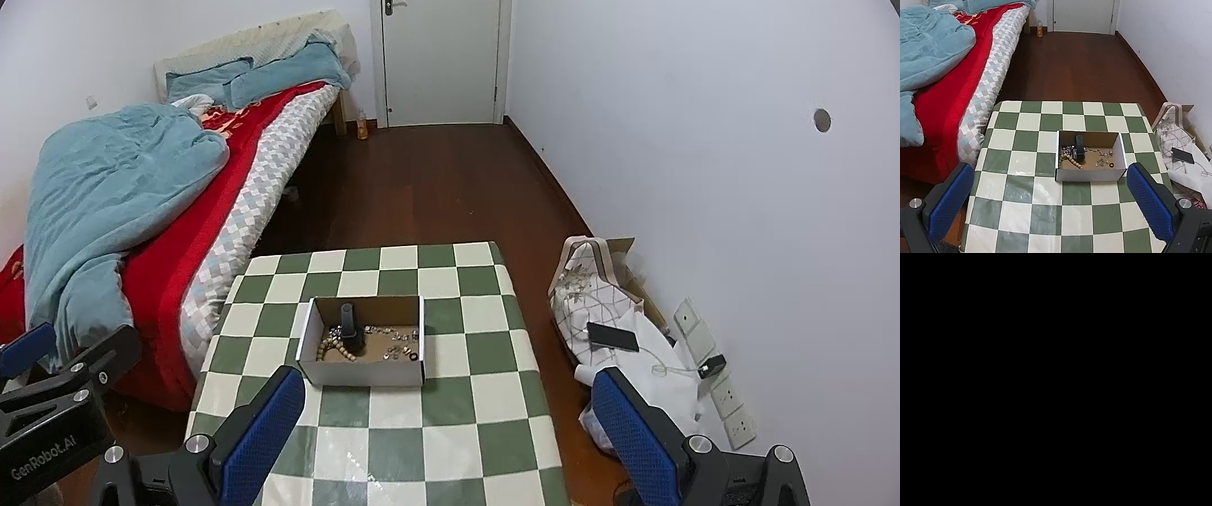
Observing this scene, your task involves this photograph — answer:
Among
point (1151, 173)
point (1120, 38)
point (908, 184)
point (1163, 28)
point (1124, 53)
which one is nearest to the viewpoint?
point (1151, 173)

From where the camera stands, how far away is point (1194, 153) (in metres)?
0.814

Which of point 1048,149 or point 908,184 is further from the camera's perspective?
point 908,184

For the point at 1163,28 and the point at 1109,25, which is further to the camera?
the point at 1109,25

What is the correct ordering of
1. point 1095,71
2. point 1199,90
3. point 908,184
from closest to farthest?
point 908,184
point 1199,90
point 1095,71

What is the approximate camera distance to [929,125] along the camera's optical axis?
1.669 feet

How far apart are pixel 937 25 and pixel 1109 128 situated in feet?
3.288

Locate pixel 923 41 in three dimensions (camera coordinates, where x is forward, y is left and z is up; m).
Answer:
(0.676, 0.650, 0.403)

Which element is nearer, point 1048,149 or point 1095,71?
point 1048,149

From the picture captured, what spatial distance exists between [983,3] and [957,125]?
64.01 inches

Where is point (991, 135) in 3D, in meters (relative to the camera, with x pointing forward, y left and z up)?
(0.567, 0.202, -0.031)

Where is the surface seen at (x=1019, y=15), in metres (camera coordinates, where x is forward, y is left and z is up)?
(1.353, 0.309, 0.933)

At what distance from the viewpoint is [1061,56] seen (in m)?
1.794

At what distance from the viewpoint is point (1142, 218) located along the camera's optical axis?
40.5 centimetres

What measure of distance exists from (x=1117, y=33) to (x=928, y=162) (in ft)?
8.171

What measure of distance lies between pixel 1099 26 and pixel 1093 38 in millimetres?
231

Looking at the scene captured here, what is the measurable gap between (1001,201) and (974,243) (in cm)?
13.5

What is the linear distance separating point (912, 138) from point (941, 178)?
22.3 centimetres

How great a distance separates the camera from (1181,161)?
2.548ft

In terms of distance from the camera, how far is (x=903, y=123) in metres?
0.437

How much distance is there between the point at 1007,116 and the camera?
2.047 ft

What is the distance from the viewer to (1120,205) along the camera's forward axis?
1.421 feet

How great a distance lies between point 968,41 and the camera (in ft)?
2.662
